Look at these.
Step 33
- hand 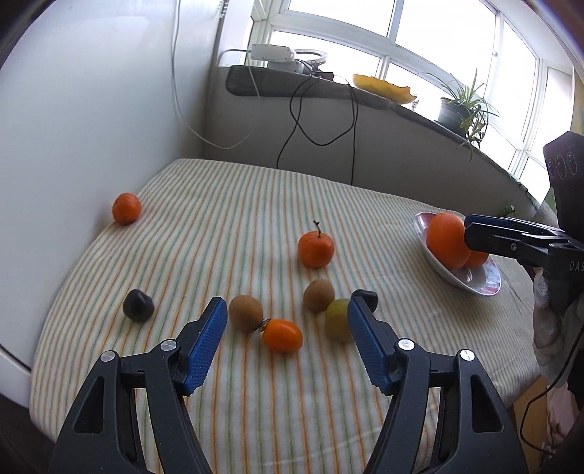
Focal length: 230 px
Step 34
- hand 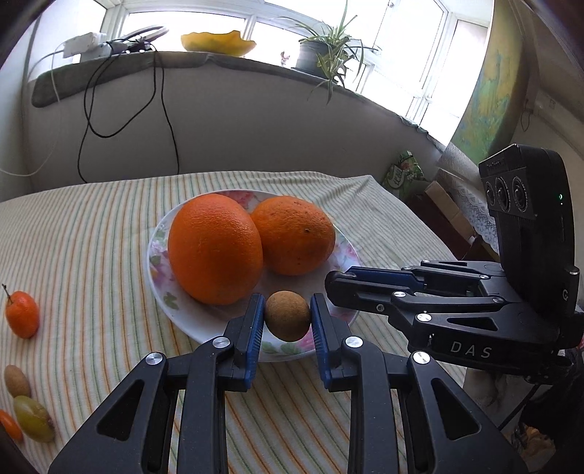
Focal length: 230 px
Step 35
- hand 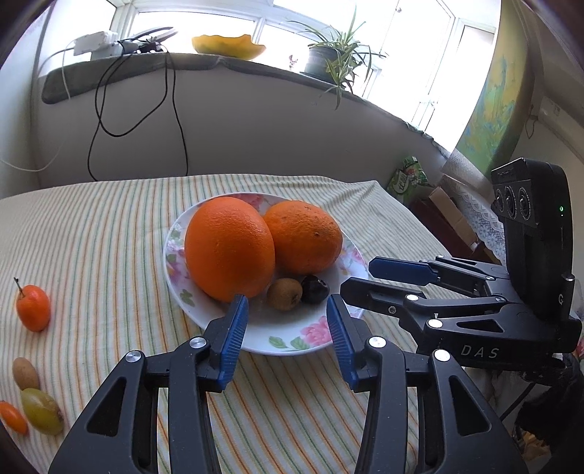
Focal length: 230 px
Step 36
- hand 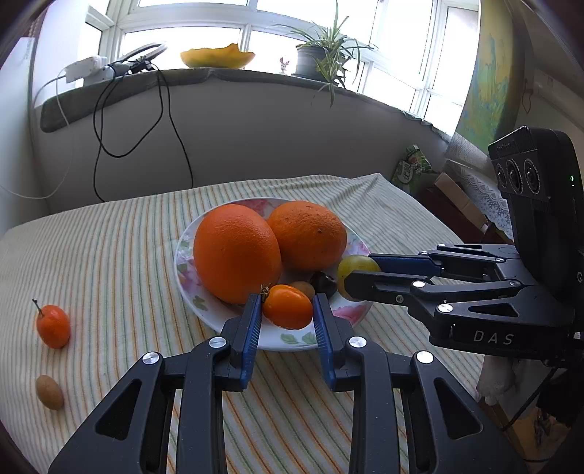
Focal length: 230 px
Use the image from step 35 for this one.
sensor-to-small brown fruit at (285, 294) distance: 16.2 cm
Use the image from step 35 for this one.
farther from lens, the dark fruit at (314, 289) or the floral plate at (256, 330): The dark fruit
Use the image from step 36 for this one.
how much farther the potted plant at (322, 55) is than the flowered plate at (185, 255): 22.1 cm
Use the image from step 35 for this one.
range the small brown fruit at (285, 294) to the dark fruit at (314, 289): 2.8 cm
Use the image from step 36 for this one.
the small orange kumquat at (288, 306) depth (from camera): 11.1 cm
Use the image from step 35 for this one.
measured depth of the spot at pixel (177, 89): 33.9 cm
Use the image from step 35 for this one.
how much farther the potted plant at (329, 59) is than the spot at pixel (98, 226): 22.2 cm
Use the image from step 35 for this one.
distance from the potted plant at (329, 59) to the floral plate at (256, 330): 57.6 cm
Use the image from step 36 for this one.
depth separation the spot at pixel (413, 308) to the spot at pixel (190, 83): 24.7 cm
